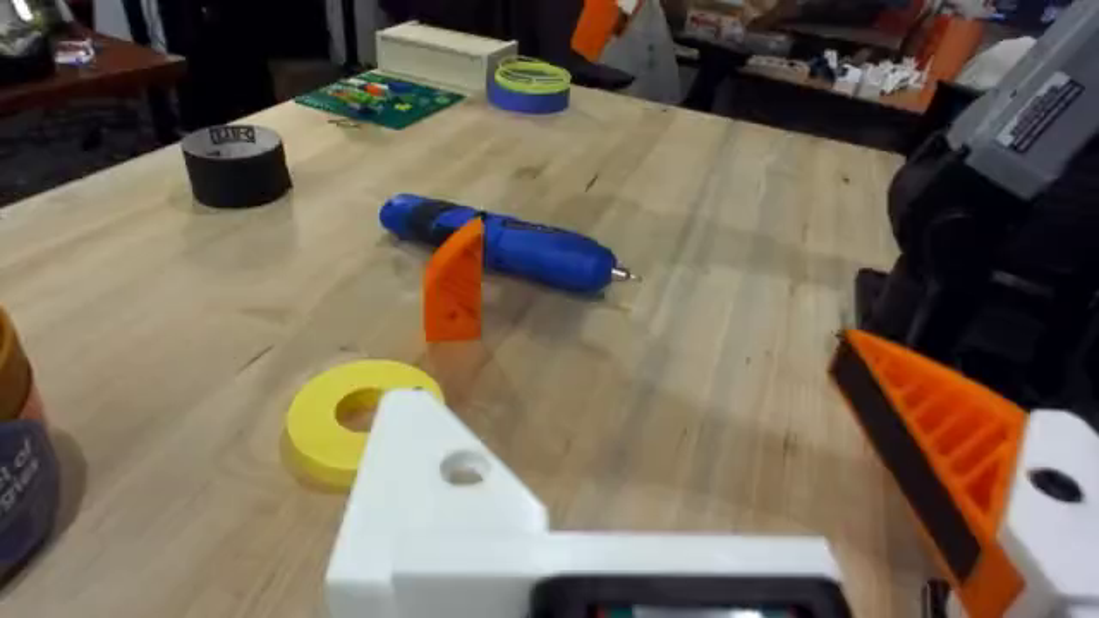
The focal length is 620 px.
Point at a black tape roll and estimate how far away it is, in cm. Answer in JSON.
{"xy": [234, 155], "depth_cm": 55.1}
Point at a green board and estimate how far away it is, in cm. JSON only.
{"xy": [395, 110], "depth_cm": 80.1}
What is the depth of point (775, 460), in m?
0.38
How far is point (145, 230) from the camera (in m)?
0.52
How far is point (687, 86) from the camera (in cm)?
179.7
